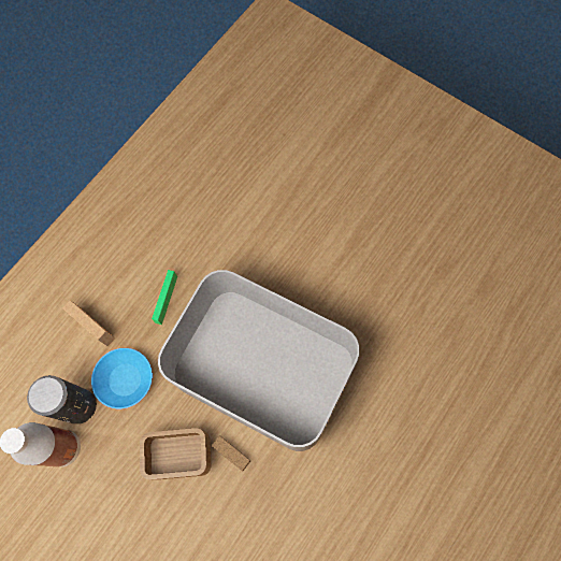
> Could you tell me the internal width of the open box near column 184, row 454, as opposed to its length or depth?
5.2 cm
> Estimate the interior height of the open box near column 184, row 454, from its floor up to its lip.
4.3 cm
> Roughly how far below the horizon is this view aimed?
72 degrees
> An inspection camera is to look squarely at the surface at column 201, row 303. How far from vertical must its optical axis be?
90 degrees
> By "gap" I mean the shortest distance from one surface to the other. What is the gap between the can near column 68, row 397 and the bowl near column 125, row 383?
0.5 cm
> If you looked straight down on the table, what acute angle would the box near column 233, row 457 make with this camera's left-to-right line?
38 degrees
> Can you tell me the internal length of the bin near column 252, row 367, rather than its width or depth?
24.3 cm
